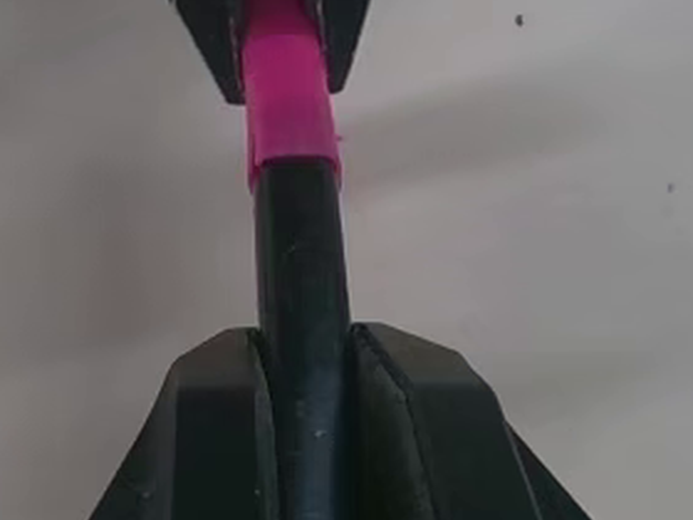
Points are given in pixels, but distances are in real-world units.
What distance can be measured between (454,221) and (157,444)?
0.118m

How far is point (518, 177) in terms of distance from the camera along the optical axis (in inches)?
7.36

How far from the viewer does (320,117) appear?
10.6 centimetres

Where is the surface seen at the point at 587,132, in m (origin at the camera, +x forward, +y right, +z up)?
(0.188, 0.044, 0.024)

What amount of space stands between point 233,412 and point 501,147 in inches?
4.89

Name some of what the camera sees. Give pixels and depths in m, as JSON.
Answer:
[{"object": "black marker", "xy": [295, 298], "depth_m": 0.091}]

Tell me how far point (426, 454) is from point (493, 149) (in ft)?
0.411

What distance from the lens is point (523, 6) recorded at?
0.195 metres

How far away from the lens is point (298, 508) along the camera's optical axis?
0.078 m

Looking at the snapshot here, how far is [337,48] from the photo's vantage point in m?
0.116

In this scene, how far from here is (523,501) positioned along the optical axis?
2.67 inches

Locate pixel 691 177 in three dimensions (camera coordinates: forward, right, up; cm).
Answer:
(18.4, 6.1, 1.5)

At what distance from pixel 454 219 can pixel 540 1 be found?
47 mm

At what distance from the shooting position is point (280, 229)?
0.096 meters

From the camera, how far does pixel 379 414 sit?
0.260 ft
